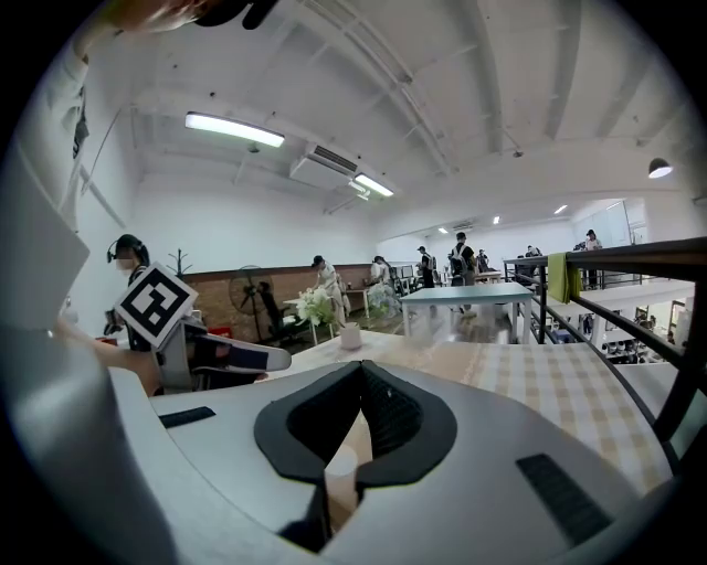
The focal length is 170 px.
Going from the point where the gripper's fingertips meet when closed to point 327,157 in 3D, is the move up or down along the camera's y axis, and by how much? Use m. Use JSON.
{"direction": "up", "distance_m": 1.797}

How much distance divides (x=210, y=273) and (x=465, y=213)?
5.444 meters

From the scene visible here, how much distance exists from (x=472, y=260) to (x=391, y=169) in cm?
265.3

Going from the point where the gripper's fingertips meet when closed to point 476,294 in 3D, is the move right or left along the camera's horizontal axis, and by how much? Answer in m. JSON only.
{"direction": "right", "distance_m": 1.097}

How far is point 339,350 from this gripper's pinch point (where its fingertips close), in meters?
0.578

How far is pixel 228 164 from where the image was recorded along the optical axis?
2.085 m

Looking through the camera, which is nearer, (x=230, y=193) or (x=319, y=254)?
(x=230, y=193)

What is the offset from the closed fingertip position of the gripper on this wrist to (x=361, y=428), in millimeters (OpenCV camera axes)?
(13, 223, 144)

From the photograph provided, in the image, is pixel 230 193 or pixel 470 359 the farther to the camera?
pixel 230 193

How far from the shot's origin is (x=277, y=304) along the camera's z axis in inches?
118.66

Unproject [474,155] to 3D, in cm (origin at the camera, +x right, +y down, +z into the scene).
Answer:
(262.8, -285.1, 279.4)

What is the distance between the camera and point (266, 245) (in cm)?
290.2

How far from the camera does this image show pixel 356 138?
7.752 feet

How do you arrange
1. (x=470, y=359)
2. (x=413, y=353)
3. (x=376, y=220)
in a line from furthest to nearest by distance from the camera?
(x=376, y=220) > (x=413, y=353) > (x=470, y=359)

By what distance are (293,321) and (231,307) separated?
1.210 meters

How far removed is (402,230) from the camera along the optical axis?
4667mm

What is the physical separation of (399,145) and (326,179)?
1.576m

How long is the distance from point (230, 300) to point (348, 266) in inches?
115.99

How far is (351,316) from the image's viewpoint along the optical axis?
4.194 meters

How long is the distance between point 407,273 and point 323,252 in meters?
3.212

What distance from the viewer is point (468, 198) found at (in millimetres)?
3396

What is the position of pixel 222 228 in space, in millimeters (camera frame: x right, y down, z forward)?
(-2316, -879, 2319)

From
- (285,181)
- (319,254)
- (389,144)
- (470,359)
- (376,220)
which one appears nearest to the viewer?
(470,359)

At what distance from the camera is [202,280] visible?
2098mm

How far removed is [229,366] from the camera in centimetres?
12.2

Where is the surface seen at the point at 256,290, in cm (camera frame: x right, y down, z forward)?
(-162.7, 16.6, 243.0)

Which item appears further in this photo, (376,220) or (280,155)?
(376,220)
